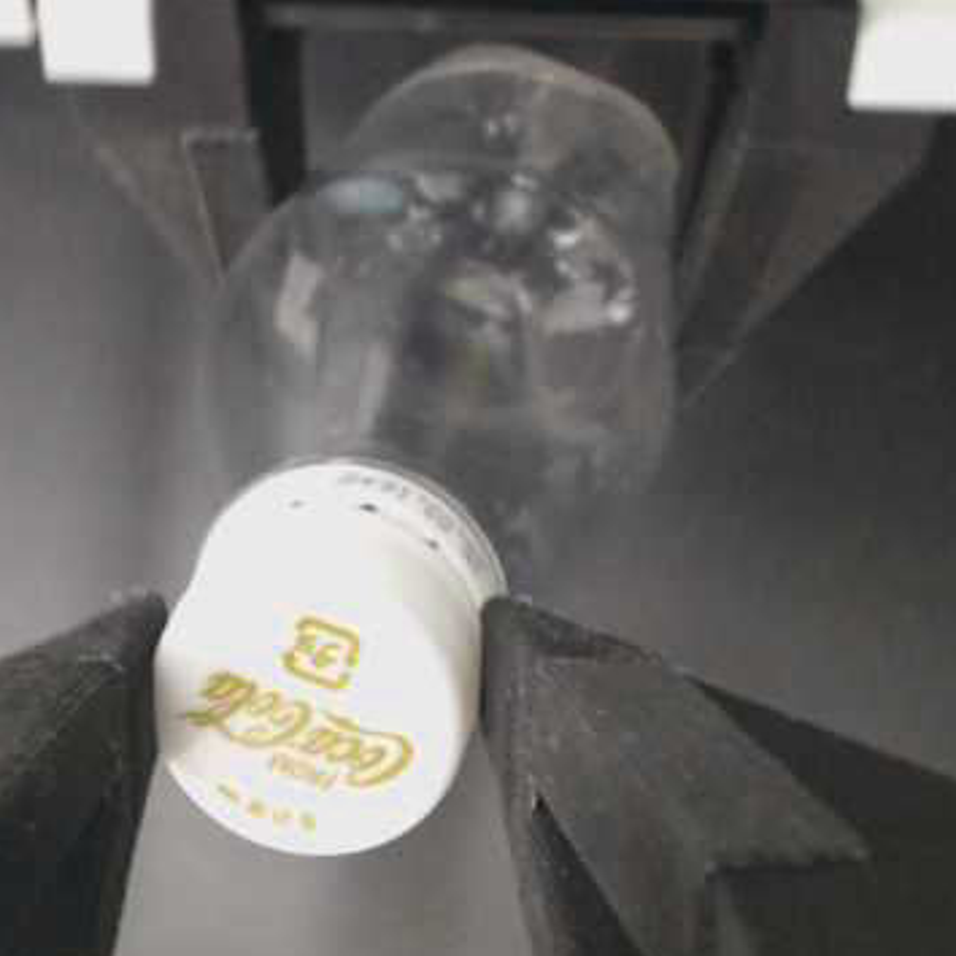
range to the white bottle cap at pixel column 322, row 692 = 15.1 centimeters.
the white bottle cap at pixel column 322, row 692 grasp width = 2.7 centimeters.
